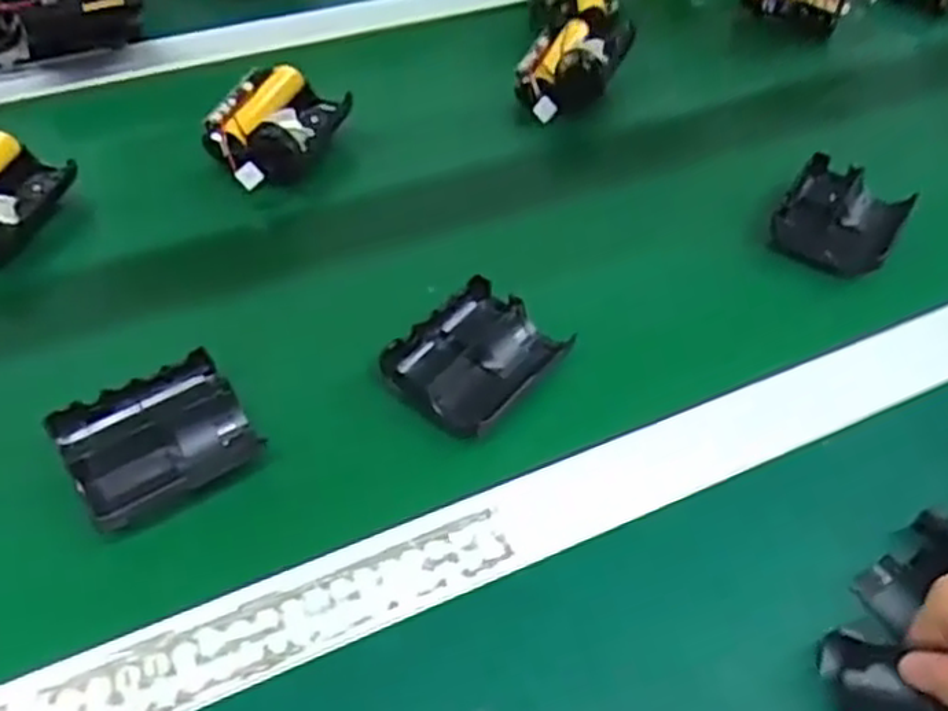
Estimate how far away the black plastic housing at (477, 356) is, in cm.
45.3
